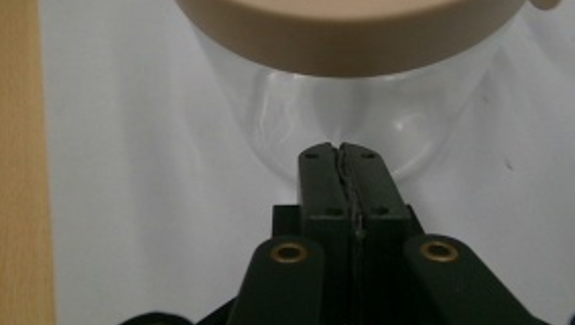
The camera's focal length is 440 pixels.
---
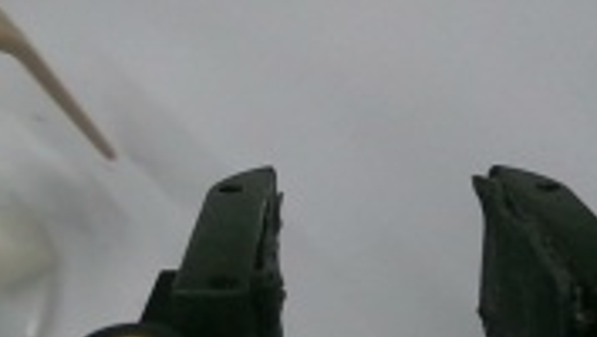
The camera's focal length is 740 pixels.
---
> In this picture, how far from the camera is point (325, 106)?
25.3cm
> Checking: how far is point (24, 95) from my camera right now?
27.1cm
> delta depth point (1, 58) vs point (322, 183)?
4.5cm
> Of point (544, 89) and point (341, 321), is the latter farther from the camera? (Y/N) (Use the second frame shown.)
N
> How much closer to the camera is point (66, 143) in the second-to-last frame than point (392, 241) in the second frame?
5.6cm
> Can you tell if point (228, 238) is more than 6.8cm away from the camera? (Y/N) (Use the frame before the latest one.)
Y
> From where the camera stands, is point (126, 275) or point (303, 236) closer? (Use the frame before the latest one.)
Point (303, 236)
